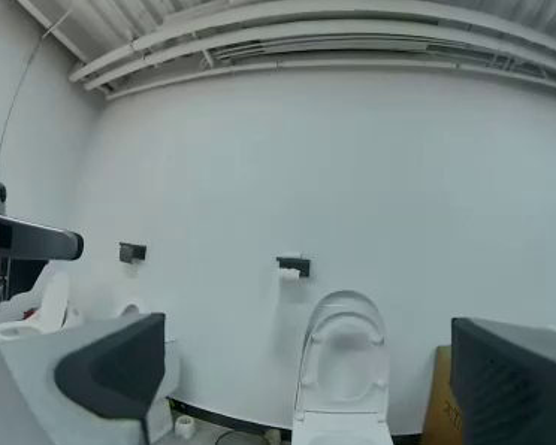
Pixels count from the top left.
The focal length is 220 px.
Give a pixel on any seat, and its distance along the optical axis in centimeters. Answer "None" if you can't see it.
(344, 362), 87 cm

what depth is the surface at (504, 299) at
Answer in centimeters. No need to be exact.
~89 cm.

